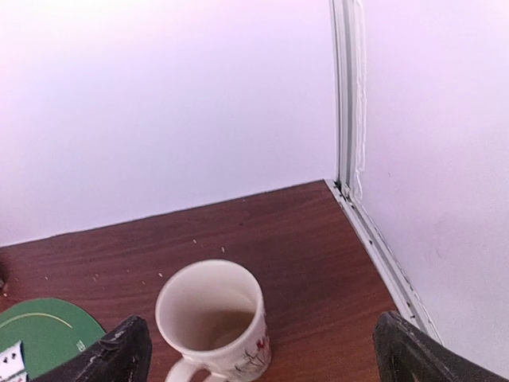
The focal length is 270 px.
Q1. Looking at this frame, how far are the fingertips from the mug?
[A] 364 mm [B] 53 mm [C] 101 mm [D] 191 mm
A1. [D] 191 mm

